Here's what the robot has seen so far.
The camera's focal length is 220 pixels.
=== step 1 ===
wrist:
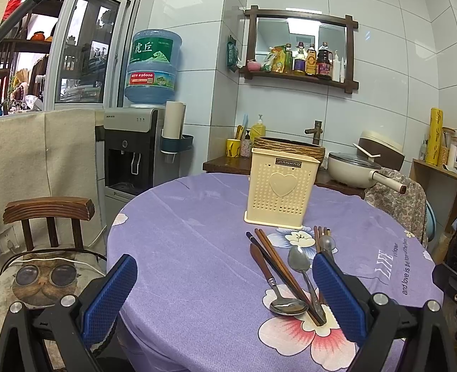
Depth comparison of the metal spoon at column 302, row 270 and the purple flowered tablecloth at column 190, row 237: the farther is the purple flowered tablecloth.
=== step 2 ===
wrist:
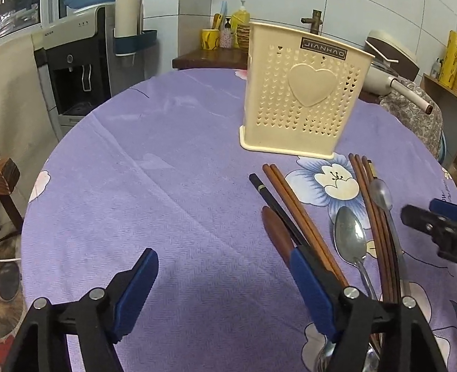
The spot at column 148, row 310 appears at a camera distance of 12.6 centimeters.
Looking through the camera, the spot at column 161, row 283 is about 14.2 centimeters away.
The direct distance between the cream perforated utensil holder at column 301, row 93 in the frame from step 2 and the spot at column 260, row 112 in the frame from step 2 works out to 5.2 centimeters.
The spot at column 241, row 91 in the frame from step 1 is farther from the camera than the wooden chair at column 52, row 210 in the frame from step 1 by 98.0 centimeters.
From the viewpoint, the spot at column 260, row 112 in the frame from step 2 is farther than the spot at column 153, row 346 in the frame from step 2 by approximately 13.1 centimeters.
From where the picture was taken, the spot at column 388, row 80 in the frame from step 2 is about 54.8 centimeters away.
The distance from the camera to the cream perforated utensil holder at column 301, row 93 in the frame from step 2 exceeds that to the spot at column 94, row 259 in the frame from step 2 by 6.8 centimeters.
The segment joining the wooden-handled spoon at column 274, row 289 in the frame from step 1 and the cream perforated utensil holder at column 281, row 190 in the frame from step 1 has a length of 21.8 centimeters.
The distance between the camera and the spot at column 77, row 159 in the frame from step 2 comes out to 23.3 centimeters.
